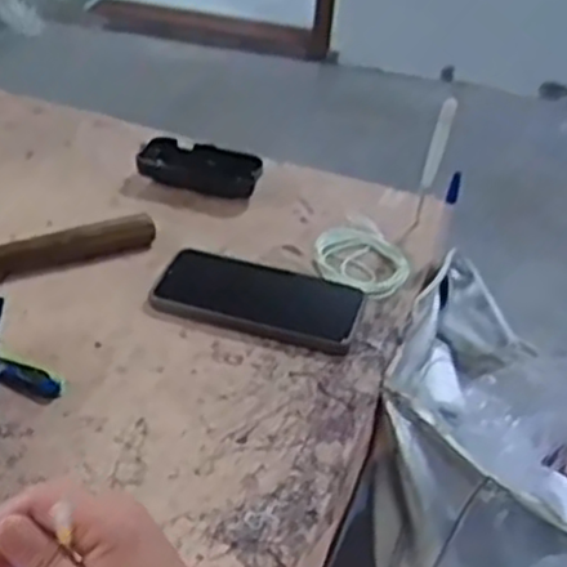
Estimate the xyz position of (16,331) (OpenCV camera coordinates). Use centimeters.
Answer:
(-19.2, 3.4, 63.6)

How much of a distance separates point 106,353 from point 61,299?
6.7 cm

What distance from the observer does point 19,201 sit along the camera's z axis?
2.599 feet

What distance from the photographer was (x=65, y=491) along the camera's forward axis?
0.381 m

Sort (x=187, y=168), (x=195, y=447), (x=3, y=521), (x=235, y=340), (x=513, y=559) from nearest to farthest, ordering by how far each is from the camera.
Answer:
(x=3, y=521) → (x=195, y=447) → (x=235, y=340) → (x=513, y=559) → (x=187, y=168)

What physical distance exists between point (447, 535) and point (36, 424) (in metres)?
0.331

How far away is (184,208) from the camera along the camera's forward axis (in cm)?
79.6

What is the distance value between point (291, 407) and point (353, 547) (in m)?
0.167

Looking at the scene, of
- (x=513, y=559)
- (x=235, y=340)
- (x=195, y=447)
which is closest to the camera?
(x=195, y=447)

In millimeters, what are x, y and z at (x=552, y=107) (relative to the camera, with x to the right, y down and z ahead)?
(734, -478, 2666)

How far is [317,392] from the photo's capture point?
2.060 feet

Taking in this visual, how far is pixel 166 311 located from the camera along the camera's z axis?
67.4 cm

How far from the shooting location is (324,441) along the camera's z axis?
0.591 meters

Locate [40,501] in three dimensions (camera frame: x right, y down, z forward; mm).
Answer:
(-105, 94, 377)

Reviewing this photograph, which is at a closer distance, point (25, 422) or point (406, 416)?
point (25, 422)

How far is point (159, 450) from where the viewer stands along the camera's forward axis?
22.49 inches

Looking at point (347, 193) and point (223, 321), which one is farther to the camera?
point (347, 193)

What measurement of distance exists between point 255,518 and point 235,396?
10.6 centimetres

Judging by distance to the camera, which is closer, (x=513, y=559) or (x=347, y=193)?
(x=513, y=559)

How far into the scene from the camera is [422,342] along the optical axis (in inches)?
29.91

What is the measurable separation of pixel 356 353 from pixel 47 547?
337 millimetres

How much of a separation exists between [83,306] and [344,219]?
25.4 cm

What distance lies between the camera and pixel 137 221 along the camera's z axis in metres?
0.740
